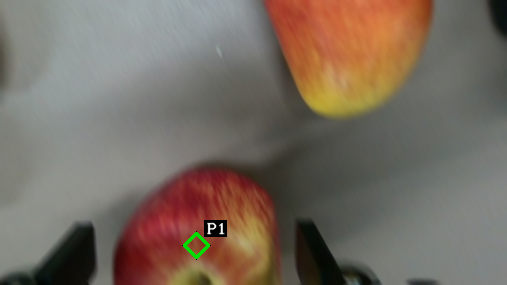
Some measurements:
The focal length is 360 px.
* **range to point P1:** 12.6 cm
